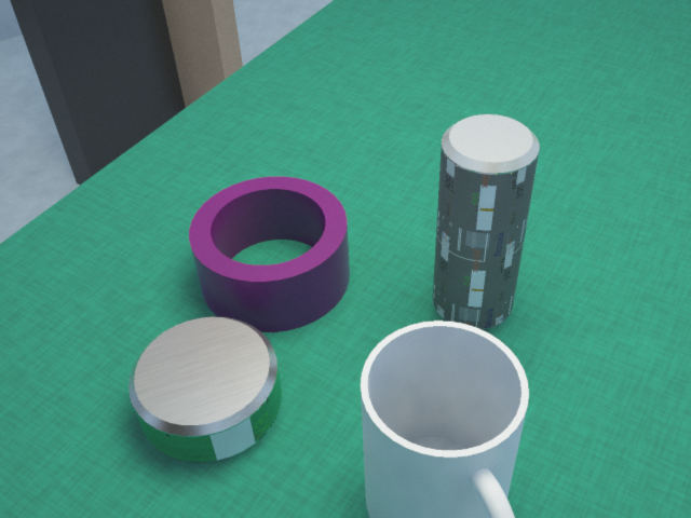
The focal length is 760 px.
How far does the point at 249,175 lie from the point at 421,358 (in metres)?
0.290

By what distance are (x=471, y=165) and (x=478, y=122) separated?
37 millimetres

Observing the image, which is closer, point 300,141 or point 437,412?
point 437,412

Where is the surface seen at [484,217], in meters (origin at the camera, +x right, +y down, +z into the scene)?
(0.077, -0.023, 0.418)

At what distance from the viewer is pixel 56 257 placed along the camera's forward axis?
555 mm

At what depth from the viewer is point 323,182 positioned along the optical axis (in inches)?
23.83

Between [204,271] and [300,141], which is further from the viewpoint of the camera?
[300,141]

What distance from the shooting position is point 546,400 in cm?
44.7

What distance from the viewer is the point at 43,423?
17.72 inches

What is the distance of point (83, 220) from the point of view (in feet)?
1.915

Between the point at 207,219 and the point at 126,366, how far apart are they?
10.8 centimetres

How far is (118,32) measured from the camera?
1.881m

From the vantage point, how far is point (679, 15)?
30.79 inches

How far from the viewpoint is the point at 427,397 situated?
15.81 inches

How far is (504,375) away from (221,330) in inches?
6.95

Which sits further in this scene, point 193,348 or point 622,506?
point 193,348

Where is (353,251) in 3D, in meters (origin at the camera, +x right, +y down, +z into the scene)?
(0.006, -0.005, 0.546)
